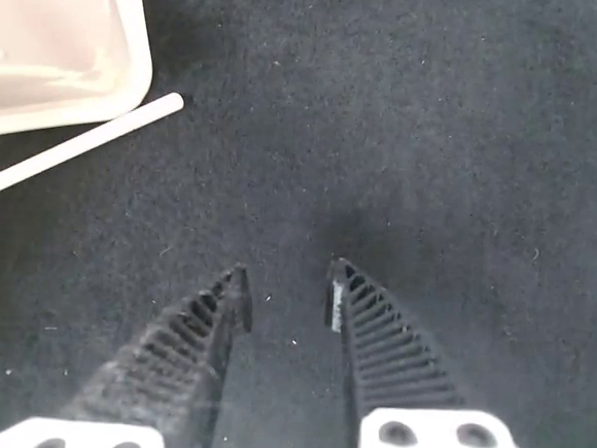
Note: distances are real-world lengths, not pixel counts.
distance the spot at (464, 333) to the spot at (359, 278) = 0.076 m
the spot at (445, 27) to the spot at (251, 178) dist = 0.094 m
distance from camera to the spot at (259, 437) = 0.173 m
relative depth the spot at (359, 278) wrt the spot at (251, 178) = -0.047 m
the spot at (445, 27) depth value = 0.180 m
